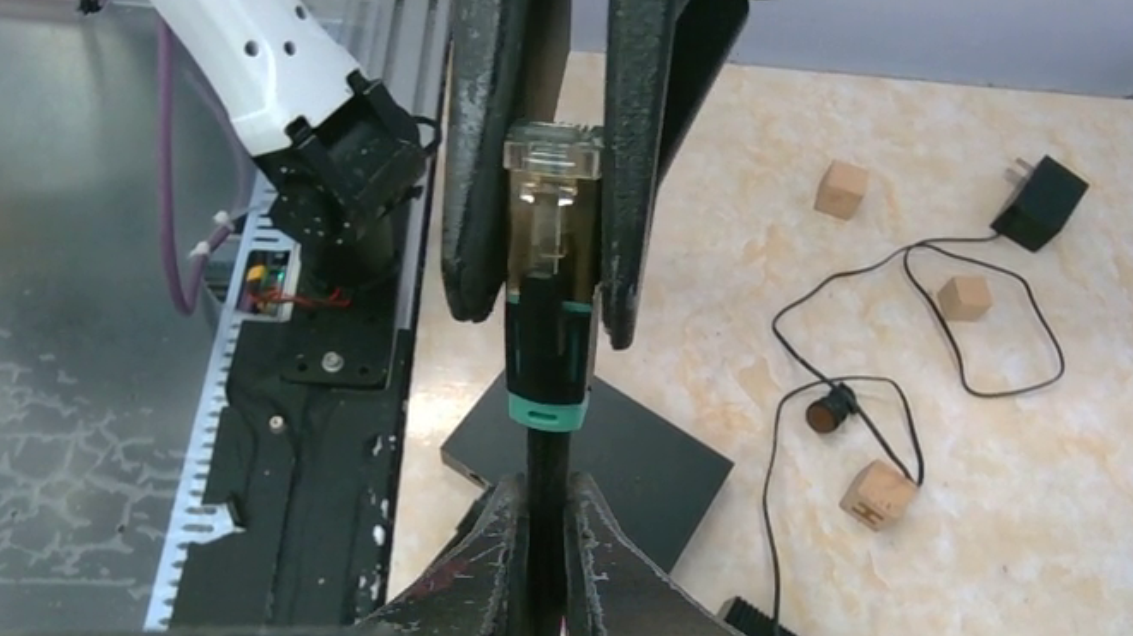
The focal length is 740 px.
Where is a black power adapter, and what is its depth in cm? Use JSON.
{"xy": [1041, 203], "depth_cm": 59.1}
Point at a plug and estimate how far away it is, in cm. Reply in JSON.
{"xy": [552, 194], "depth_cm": 8.7}
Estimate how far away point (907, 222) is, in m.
0.61
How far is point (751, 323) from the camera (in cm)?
55.1
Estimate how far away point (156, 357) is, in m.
0.49
